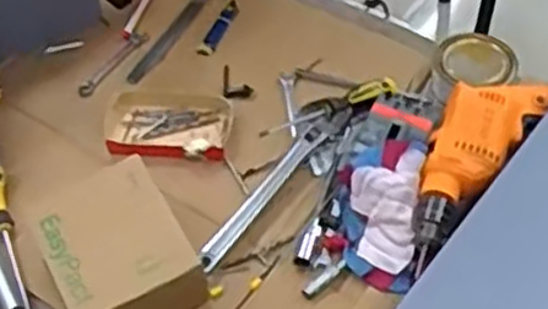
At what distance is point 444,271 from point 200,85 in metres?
0.492

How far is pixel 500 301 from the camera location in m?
0.733

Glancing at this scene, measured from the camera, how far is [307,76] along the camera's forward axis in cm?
111.5

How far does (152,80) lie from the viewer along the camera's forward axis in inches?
44.71

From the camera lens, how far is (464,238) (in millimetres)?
766

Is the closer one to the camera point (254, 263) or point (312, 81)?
point (254, 263)

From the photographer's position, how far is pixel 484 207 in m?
0.786

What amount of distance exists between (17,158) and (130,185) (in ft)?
0.656

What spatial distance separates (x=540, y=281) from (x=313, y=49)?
513 millimetres

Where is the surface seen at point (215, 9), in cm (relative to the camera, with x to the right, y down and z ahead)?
(-8.5, -20.8, 121.6)

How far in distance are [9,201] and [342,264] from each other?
1.332 feet

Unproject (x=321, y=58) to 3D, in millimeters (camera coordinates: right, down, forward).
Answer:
(64, -130, 1146)

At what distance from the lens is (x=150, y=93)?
1.117 meters

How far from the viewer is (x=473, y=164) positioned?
953 millimetres

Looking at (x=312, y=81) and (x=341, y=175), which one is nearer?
(x=341, y=175)

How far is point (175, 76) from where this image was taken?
1.134 m

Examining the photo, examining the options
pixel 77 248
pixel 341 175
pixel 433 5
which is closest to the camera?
pixel 77 248

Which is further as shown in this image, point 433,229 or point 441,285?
point 433,229

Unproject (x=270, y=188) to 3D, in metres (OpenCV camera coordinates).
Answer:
(-0.005, 0.041, 1.005)

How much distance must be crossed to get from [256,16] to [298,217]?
0.349m

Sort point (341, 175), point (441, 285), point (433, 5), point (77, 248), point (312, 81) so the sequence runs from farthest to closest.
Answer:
point (433, 5)
point (312, 81)
point (341, 175)
point (77, 248)
point (441, 285)

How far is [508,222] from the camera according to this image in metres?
0.776

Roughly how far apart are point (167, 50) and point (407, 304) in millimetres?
589
